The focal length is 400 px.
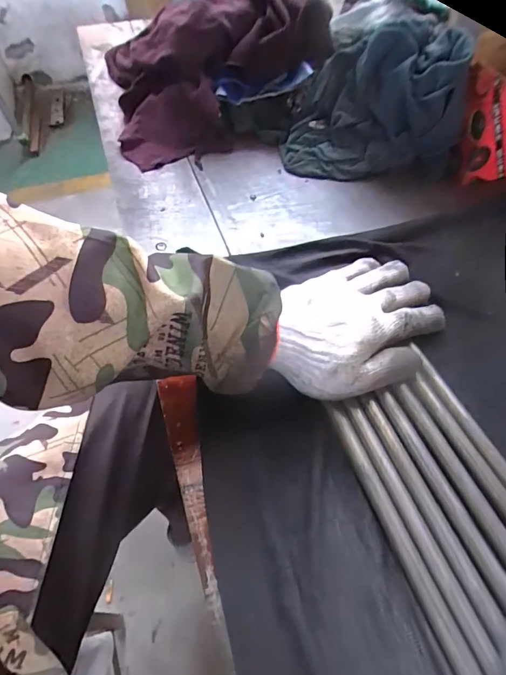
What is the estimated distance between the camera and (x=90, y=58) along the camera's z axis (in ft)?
2.272

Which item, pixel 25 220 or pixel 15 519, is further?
pixel 15 519

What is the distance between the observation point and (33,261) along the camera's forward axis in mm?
212

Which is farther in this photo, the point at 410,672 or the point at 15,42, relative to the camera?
the point at 15,42

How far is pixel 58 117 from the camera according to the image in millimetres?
1813

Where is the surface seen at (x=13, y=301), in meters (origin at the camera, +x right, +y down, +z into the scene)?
(-0.125, -0.019, 0.208)

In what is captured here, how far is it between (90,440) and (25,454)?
5.6cm

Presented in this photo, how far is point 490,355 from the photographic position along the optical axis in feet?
1.201

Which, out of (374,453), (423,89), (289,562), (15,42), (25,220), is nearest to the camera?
(25,220)

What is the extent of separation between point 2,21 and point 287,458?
224.5 cm

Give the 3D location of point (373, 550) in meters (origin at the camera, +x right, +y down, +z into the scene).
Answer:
(0.081, 0.143, 0.269)

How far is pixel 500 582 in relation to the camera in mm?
248

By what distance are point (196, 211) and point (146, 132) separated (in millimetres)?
177

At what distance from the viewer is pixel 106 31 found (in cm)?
79.7

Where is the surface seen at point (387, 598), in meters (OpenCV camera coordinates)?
(0.085, 0.166, 0.255)

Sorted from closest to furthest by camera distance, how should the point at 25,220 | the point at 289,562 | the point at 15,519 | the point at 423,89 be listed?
1. the point at 25,220
2. the point at 289,562
3. the point at 15,519
4. the point at 423,89

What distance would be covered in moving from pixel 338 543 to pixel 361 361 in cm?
12.8

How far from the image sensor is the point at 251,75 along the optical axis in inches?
22.08

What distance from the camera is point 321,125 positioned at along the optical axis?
1.744 ft

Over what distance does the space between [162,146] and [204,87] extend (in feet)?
0.320

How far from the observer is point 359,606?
25.1 cm

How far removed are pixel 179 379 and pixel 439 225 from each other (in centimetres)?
35.1

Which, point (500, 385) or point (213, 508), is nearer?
point (213, 508)
